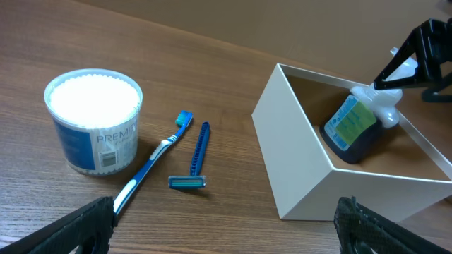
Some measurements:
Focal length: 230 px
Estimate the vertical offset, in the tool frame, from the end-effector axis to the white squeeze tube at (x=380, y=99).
Down 3.4 centimeters
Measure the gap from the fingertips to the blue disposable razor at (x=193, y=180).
16.3 centimeters
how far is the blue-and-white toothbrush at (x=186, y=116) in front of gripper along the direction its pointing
23.6 centimeters
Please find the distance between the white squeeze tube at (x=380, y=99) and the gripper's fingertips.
32.2 centimeters
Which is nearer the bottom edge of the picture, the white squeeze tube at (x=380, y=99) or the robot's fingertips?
The robot's fingertips
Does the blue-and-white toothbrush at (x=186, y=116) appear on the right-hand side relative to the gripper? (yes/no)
No
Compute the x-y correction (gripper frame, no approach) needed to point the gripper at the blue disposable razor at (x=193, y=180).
Left 3.6 centimeters; down 9.2 centimeters
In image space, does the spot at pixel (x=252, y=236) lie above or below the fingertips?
Below
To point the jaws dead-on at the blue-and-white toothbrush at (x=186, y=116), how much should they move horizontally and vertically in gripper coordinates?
Left 5.9 centimeters; down 6.0 centimeters
